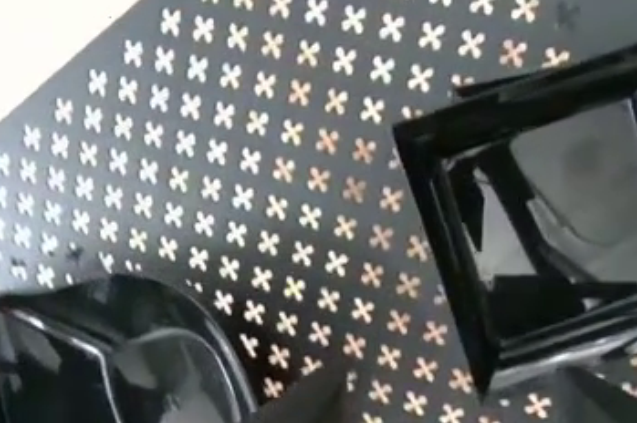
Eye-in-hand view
Prompt: In this picture, the square glossy black mini plate at (563, 166) is left of the gripper or right?
[a] left
[b] right
Response: [b]

Prompt: Compute the depth of the square glossy black mini plate at (563, 166) in camera coordinates.
[a] 140 mm
[b] 282 mm
Response: [a]

